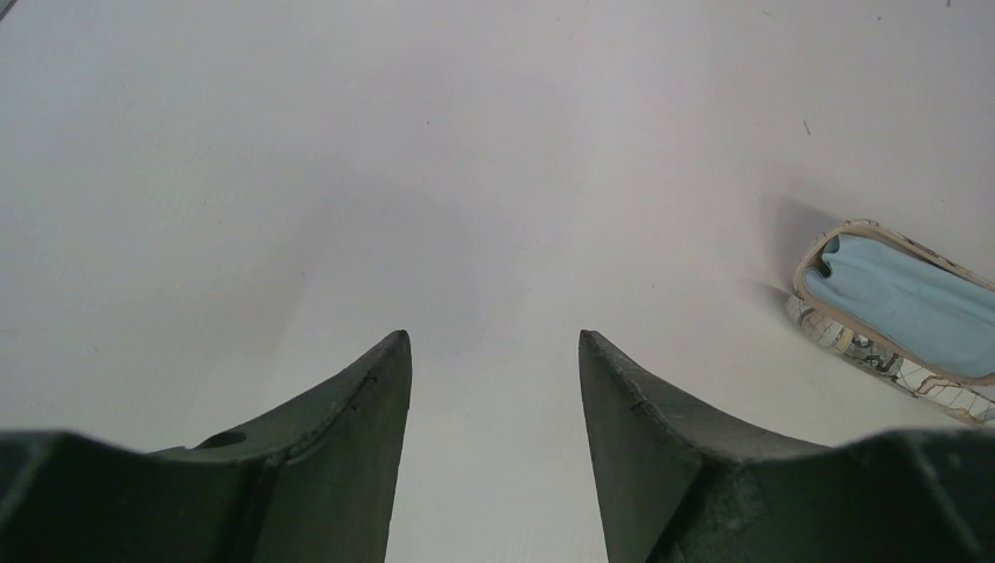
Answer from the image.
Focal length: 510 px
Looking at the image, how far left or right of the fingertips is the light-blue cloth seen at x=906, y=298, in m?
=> right 0.247 meters
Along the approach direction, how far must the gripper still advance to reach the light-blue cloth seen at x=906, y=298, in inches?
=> 4.1 inches
